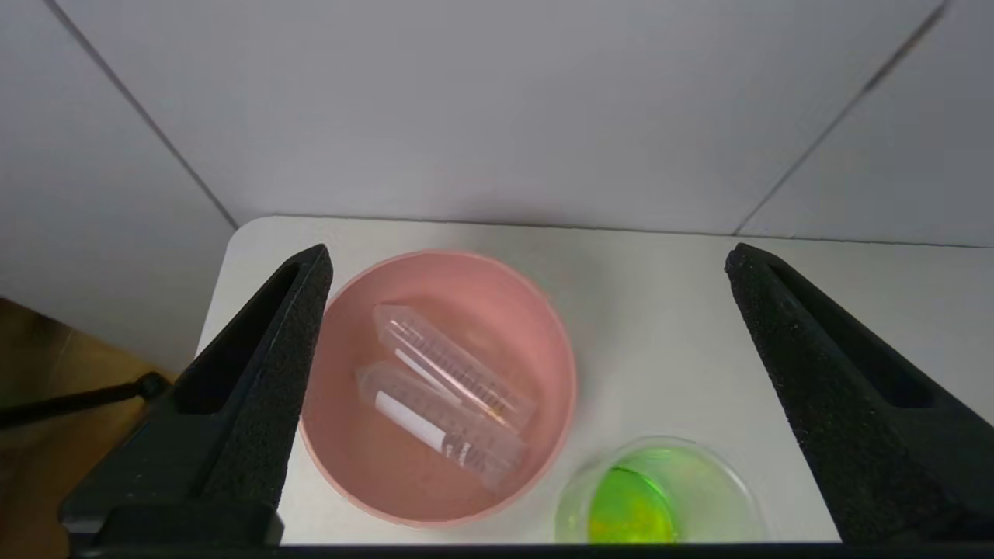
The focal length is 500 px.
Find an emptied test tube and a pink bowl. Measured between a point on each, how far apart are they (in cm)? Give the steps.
Emptied test tube: pixel (453, 371), depth: about 32.9 cm
Pink bowl: pixel (477, 300), depth: about 33.0 cm
Difference in the image plane: about 4.9 cm
Depth difference = 33.0 - 32.9 = 0.1 cm
Distance = sqrt(difference in the image plane^2 + depth difference^2) = sqrt(4.9^2 + 0.1^2) = 4.9 cm
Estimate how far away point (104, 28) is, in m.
0.235
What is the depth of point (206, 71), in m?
0.259
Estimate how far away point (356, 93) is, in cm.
27.3
